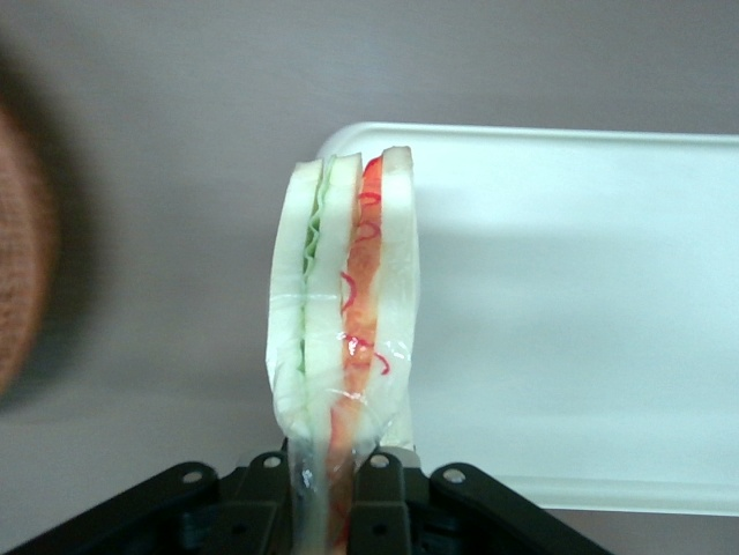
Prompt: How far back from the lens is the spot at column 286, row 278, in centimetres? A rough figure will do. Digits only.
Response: 14

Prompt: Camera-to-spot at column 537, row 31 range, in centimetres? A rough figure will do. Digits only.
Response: 26

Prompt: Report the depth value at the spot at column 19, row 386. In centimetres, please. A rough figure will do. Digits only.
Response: 33

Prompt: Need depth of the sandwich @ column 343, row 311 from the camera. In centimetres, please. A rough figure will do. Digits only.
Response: 13

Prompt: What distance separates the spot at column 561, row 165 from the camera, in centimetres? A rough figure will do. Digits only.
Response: 27

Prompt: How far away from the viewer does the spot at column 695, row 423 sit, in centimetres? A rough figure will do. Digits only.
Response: 32

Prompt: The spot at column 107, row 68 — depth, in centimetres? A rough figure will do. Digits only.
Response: 27

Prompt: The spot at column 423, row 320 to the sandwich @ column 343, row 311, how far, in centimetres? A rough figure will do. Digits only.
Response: 18

